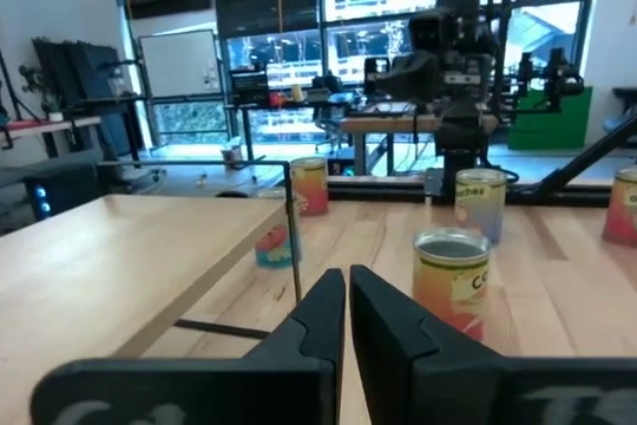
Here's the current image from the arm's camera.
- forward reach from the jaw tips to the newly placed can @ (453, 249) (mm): 207
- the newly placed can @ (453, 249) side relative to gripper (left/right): right
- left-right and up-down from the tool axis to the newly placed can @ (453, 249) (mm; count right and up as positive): [115, -85]
